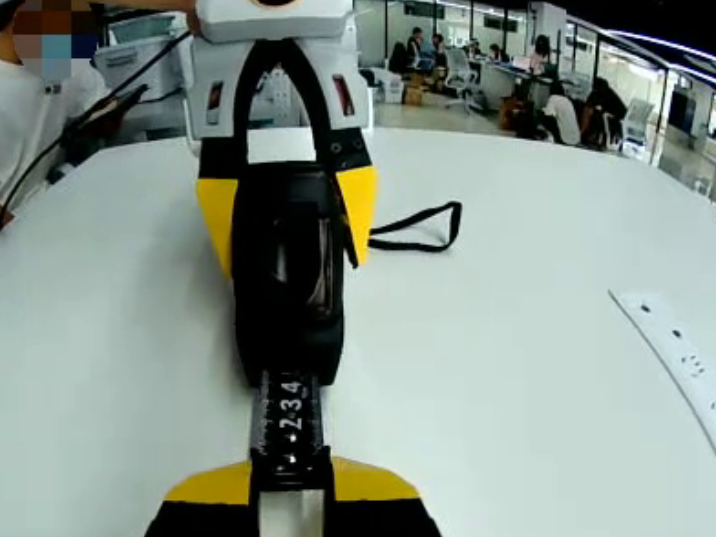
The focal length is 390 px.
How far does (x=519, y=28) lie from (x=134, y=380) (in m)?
6.507

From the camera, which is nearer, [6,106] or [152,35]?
[6,106]

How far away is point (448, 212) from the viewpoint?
0.337 meters

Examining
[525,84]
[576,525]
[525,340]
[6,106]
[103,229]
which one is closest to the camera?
[576,525]

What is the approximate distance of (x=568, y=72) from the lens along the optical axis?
4.372 m

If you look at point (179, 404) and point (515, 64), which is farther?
point (515, 64)

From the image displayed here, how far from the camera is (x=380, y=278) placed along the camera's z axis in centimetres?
24.7

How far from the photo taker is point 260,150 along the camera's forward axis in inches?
18.74

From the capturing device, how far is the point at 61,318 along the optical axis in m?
0.186

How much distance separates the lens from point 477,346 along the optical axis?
200 millimetres

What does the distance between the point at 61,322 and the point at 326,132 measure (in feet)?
0.639

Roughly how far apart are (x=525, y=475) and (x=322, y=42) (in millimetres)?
223

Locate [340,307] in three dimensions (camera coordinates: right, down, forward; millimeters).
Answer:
(-7, 15, 148)

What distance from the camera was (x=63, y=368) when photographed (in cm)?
15.6

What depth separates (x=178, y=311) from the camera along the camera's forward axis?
205 mm

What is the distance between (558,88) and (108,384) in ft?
15.410

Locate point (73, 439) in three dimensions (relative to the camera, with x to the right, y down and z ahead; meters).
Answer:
(-0.123, 0.077, 0.125)

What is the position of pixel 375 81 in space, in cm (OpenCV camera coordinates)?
(28.2, -232.0, 441.0)

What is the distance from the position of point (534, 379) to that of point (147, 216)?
0.324 meters

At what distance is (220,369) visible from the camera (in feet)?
0.568

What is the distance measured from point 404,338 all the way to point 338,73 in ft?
0.465

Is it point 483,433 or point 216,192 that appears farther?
point 216,192

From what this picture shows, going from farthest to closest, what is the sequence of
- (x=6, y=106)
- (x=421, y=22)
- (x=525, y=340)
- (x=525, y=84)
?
(x=421, y=22) > (x=525, y=84) > (x=6, y=106) > (x=525, y=340)
